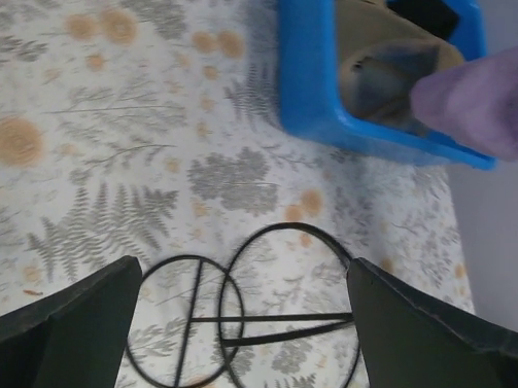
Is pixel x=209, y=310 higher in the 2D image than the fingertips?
No.
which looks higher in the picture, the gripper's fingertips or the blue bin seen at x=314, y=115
The blue bin seen at x=314, y=115.
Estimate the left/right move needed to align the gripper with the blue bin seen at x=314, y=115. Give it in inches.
Right: 3.1 in.
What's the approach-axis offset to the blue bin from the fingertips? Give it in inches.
Approx. 12.3 in.
